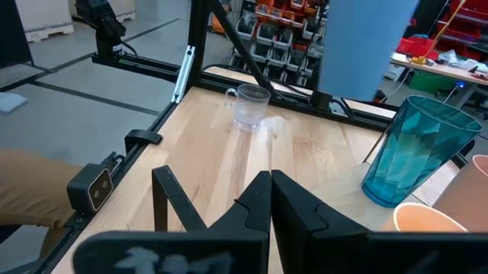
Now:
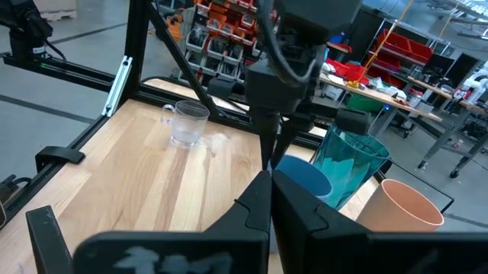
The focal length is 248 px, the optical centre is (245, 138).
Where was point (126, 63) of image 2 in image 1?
[189, 52]
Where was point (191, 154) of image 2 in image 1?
[253, 136]
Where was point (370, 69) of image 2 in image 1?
[440, 42]
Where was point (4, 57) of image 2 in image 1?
[92, 56]
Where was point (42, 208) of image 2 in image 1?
[163, 167]
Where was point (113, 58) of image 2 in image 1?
[170, 52]
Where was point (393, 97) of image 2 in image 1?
[470, 71]
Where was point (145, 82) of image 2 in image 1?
[205, 70]
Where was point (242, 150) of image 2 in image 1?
[302, 131]
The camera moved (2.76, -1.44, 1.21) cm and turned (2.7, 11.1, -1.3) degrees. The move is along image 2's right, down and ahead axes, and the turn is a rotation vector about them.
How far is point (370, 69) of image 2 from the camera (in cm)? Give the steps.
In image 1: (440, 42)
Lens distortion: small
With the camera's turn undone = (440, 42) rotated by (-2.7, -11.1, 1.3) degrees = (371, 69)
Disparity in x = 371 - 370 = 1 px, too small to triangulate
Depth ≈ 451.9 cm
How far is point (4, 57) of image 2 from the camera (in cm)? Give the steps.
In image 1: (92, 56)
Lens distortion: small
With the camera's turn undone = (92, 56) rotated by (-2.7, -11.1, 1.3) degrees = (21, 53)
Disparity in x = 21 - 4 = 17 px
Pixels from centre = 21 - 245 = -224 px
Depth = (focal length * move right - pixels from centre * move ahead) / disparity = (248 * 2.76 - (-224) * 1.21) / 17 = (684.48 - (-271.04)) / 17 = 955.52 / 17 = 56.2 cm
